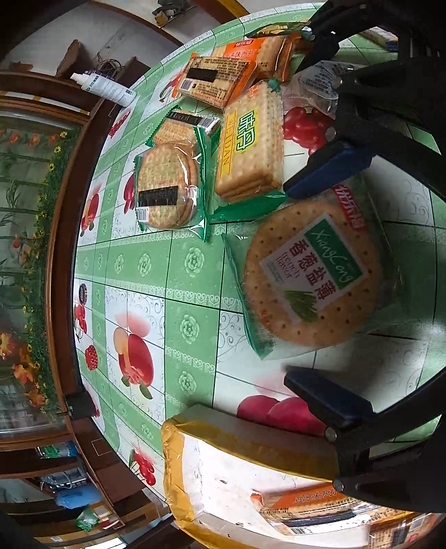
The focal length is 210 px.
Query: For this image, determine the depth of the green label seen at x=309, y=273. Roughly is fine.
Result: It's about 0.09 m away.
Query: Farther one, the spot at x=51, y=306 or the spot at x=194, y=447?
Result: My answer is the spot at x=51, y=306.
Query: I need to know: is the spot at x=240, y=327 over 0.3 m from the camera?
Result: No
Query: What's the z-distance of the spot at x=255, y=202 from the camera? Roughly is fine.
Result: About 0.12 m.
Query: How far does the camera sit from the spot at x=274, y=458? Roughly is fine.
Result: I'd estimate 0.08 m.
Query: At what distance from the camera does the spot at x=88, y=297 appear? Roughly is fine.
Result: It's 0.30 m away.
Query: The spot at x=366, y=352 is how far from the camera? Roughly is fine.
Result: The depth is 0.09 m.
